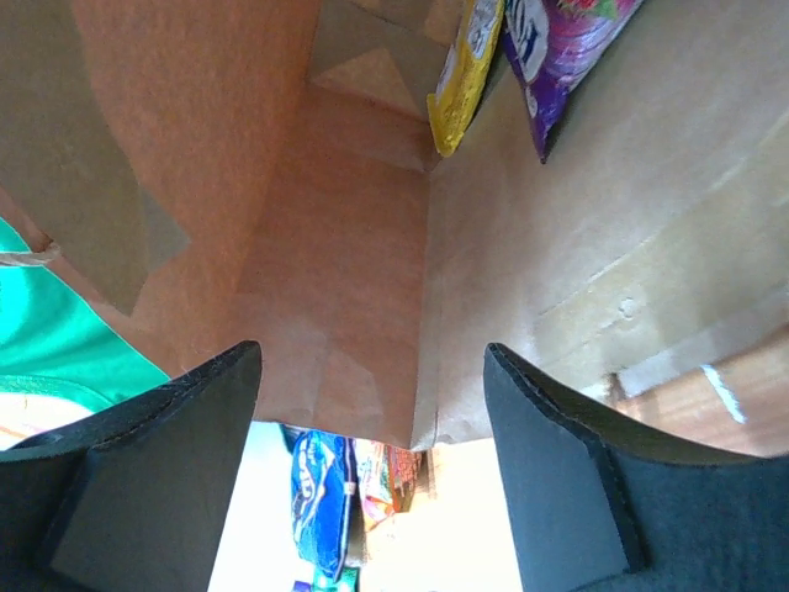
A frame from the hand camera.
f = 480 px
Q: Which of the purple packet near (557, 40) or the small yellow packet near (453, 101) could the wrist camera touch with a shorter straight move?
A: the purple packet
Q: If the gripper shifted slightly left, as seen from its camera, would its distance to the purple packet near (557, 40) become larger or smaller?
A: larger
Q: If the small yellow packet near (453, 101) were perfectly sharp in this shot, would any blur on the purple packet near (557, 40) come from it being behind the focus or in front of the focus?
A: in front of the focus
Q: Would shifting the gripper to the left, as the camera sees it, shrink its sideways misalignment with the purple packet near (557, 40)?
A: no
